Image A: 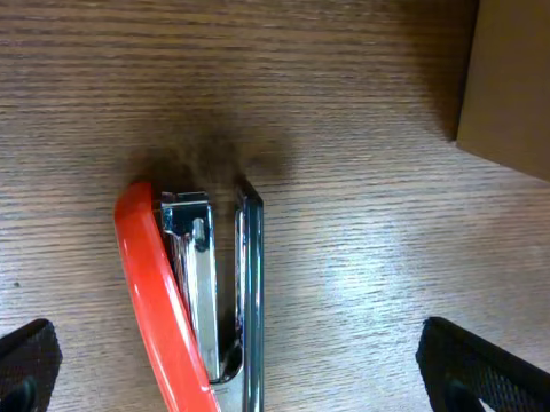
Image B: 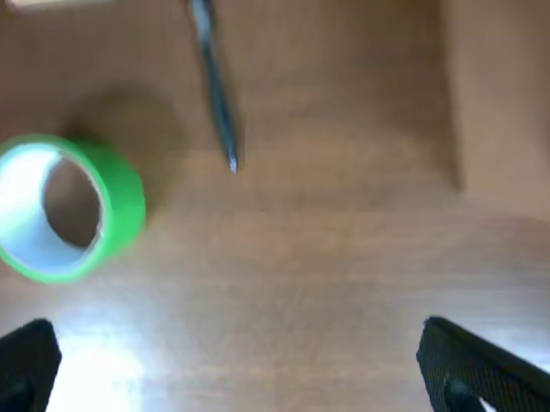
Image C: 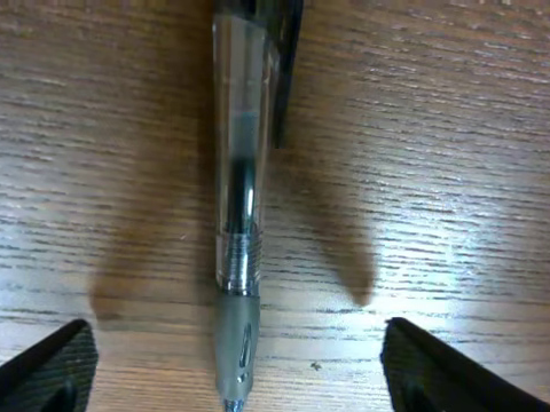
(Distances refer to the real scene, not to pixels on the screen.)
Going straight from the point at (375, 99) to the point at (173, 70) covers 42 mm.
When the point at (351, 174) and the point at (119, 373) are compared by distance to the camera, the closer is the point at (351, 174).
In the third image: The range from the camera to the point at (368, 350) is 119 mm.
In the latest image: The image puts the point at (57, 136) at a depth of 74 mm.
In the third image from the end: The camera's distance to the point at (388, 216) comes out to 140 mm.
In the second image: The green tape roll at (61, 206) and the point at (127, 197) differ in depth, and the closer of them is the point at (127, 197).
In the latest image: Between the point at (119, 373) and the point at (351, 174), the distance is 93 mm.
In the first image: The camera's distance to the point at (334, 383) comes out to 169 mm.
